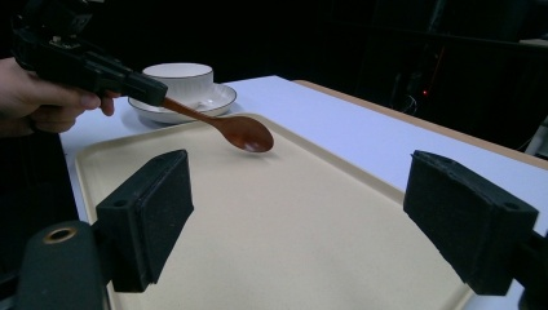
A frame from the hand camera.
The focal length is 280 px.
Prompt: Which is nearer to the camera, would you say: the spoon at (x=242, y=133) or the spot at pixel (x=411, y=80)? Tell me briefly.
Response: The spoon at (x=242, y=133) sits closer.

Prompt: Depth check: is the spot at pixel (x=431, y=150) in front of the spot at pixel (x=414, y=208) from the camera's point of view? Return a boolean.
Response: false

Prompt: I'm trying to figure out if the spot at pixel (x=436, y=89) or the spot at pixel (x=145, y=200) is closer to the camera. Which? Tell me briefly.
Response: The spot at pixel (x=145, y=200) is in front.

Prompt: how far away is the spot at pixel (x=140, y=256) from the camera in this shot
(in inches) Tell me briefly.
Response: Around 2.7 inches.

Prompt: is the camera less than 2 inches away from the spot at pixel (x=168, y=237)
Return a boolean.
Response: false

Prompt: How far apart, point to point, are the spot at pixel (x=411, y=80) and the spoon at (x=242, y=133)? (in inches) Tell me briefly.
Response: Around 56.9 inches, point to point.

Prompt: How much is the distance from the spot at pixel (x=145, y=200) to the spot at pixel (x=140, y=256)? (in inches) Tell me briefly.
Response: Around 0.5 inches.

